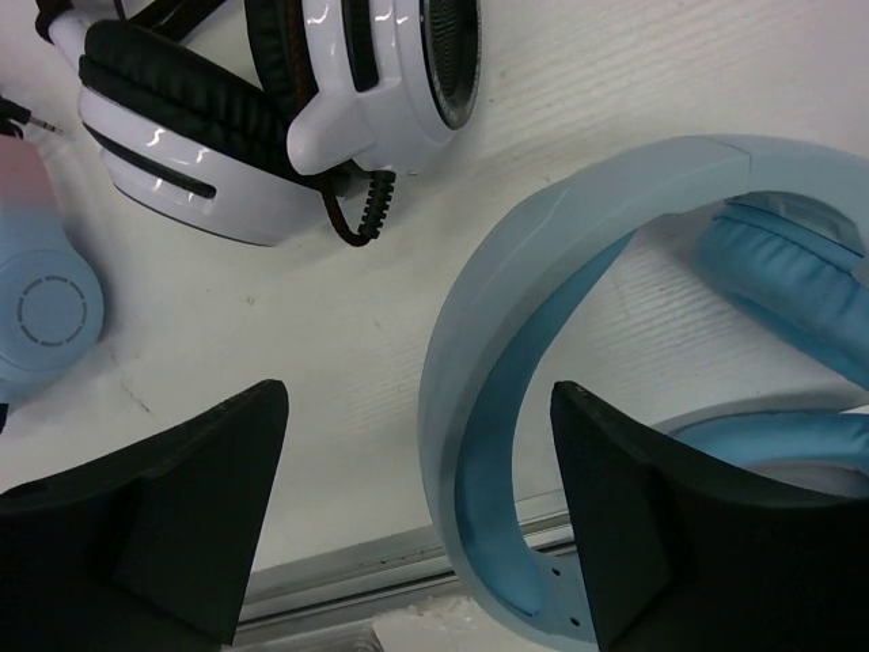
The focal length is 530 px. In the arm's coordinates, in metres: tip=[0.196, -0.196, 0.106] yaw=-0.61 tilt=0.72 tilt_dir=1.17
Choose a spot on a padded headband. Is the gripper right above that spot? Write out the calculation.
Padded headband: pixel (526, 279)
Spot straight below the gripper: (420, 386)
Gap right in the picture ≈ 0.030 m
Gap up in the picture ≈ 0.032 m
Picture right, in the arm's axes = (cos(yaw), sin(yaw)) = (cos(-0.61), sin(-0.61)) = (0.820, -0.573)
Picture up, in the arm's axes = (-sin(yaw), cos(yaw)) = (0.573, 0.820)
Move = gap right × picture right + gap up × picture up = 0.030 × (0.820, -0.573) + 0.032 × (0.573, 0.820) = (0.043, 0.009) m
Target = tip + move = (0.196, -0.196) + (0.043, 0.009) = (0.239, -0.187) m
Distance to move = √(0.043² + 0.009²) = 0.044 m
Lined up (within 0.02 m)? 0.044 ≥ 0.02, so no
